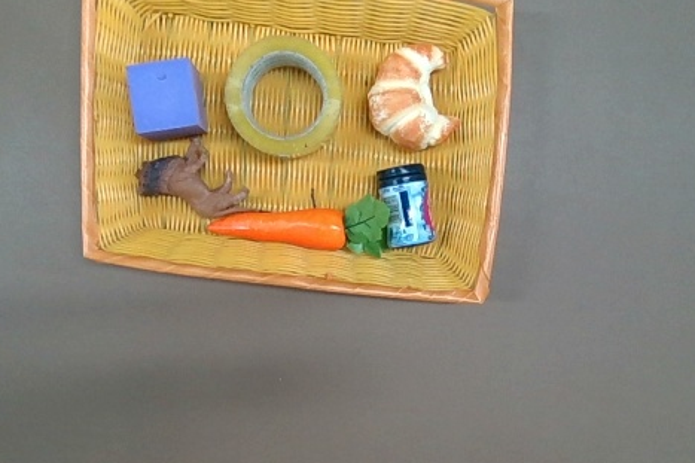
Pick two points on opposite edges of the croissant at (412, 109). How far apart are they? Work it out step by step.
Physical size ~ 9.7 cm
Edges: (399, 49), (421, 150)
Size in the image = sqrt((421 - 399)**2 + (150 - 49)**2) = 103 px
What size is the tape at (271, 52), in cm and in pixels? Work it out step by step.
Physical size ~ 11.5 cm
Edges: (283, 36), (283, 157)
Size in the image = 157 - 36 = 121 px
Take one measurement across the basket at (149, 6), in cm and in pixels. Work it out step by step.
Physical size ~ 39.4 cm
Edges: (82, 108), (505, 147)
Size in the image = sqrt((505 - 82)**2 + (147 - 108)**2) = 425 px
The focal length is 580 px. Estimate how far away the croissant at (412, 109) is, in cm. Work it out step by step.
Distance = focal length * physical size / size in the image = 580 * 9.7 / 103 = 54.6 cm
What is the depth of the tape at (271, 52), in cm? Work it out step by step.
Distance = focal length * physical size / size in the image = 580 * 11.5 / 121 = 55.1 cm
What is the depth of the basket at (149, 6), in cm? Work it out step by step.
Distance = focal length * physical size / size in the image = 580 * 39.4 / 425 = 53.8 cm
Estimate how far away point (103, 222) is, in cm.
55.7
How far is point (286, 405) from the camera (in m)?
0.629
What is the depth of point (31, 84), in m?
0.593
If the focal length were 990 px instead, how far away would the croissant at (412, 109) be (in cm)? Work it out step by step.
Distance = focal length * physical size / size in the image = 990 * 9.7 / 103 = 93.2 cm
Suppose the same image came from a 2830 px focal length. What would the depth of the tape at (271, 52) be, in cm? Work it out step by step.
Distance = focal length * physical size / size in the image = 2830 * 11.5 / 121 = 269.0 cm
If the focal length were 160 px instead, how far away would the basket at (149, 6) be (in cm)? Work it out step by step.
Distance = focal length * physical size / size in the image = 160 * 39.4 / 425 = 14.8 cm
